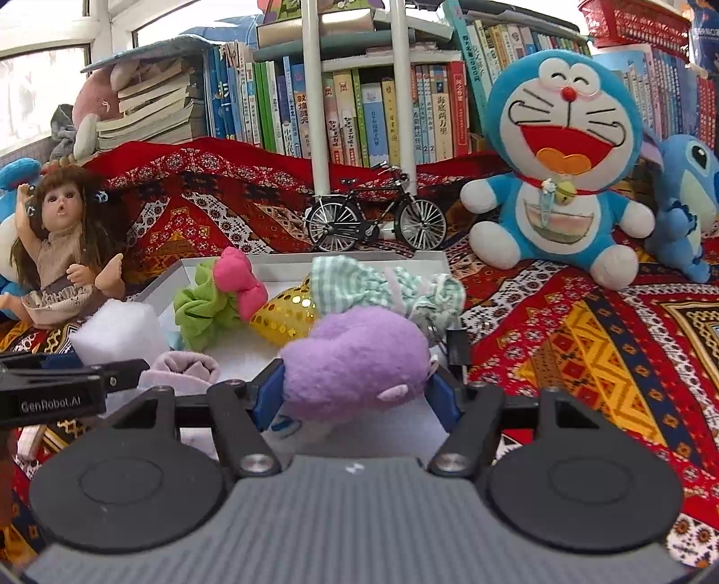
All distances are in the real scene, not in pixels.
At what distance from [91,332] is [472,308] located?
0.310m

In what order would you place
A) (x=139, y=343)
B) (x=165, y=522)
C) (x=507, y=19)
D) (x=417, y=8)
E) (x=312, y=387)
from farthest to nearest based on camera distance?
(x=417, y=8) → (x=507, y=19) → (x=139, y=343) → (x=312, y=387) → (x=165, y=522)

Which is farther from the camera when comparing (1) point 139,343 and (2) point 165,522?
(1) point 139,343

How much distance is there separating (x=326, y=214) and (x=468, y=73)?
0.265 m

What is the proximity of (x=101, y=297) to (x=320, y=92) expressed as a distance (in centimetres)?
36.1

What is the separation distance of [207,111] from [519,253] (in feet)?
1.435

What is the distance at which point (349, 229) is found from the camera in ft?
1.304

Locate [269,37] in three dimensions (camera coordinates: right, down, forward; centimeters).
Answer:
(-12.0, -34.5, 35.8)

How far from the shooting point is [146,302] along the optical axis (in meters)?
0.301

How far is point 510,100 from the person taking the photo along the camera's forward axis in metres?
0.259

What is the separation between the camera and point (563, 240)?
0.298 meters

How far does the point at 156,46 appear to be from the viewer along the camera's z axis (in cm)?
28.7

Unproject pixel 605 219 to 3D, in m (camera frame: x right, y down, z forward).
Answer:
(0.263, -0.071, 0.276)

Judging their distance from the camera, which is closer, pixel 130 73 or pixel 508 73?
pixel 508 73

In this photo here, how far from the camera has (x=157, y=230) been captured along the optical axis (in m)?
0.431

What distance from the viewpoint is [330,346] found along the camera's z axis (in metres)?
0.127

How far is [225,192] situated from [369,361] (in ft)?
1.254

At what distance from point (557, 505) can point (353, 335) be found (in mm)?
97

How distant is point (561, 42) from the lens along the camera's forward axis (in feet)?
1.050

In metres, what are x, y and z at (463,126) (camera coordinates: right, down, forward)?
(0.136, -0.202, 0.373)

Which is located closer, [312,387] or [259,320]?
[312,387]

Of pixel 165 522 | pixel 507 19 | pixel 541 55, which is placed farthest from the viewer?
pixel 507 19

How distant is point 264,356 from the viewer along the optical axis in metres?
0.250
